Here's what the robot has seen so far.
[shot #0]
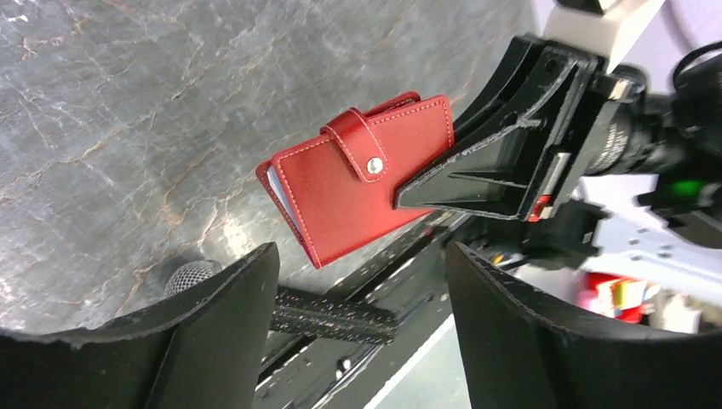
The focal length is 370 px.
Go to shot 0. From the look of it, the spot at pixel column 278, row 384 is 0.351 m from the camera.
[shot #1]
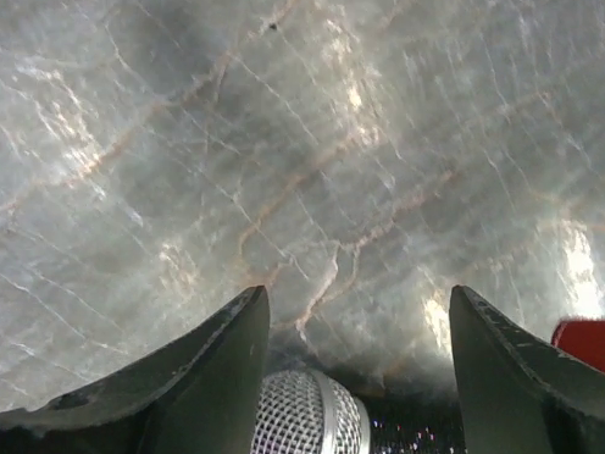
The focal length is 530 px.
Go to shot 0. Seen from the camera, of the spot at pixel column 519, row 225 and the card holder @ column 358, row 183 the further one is the spot at pixel column 519, row 225.
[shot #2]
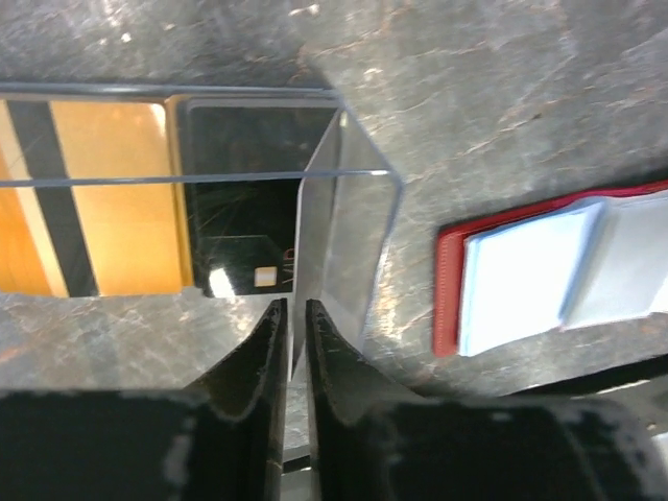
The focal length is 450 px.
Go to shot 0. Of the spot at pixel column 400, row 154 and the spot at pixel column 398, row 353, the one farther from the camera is the spot at pixel column 398, row 353.
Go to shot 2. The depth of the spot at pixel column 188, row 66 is 0.148 m.
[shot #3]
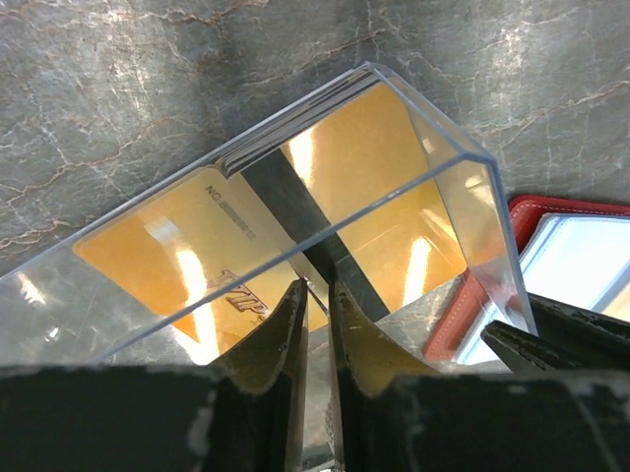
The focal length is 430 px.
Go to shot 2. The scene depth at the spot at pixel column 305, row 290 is 0.210 m.
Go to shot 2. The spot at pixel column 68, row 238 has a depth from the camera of 0.169 m.
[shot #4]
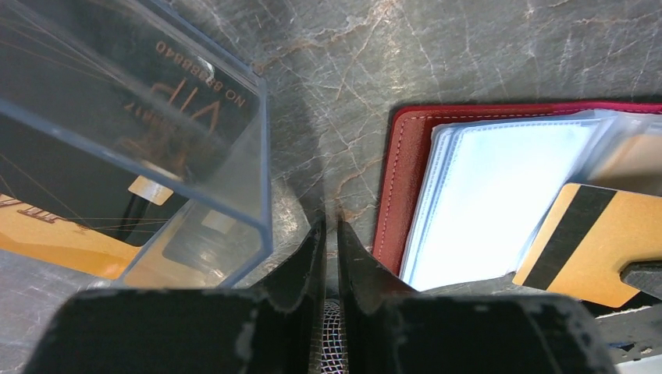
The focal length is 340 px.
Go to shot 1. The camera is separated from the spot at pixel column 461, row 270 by 0.228 m.
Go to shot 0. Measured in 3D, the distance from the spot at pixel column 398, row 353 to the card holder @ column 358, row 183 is 0.303 m.
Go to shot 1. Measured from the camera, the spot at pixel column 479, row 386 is 0.108 m away.
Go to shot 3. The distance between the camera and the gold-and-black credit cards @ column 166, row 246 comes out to 0.142 m.
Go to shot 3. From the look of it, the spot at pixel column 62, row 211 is 0.136 m from the camera.
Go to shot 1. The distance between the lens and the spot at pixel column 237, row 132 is 0.184 m.
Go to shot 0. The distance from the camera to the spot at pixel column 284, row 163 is 0.198 m.
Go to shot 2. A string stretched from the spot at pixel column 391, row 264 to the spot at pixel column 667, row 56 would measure 0.141 m.
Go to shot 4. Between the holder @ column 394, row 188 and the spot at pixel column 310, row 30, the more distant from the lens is the holder @ column 394, row 188.
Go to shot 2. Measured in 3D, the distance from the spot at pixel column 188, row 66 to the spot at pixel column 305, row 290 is 0.108 m.
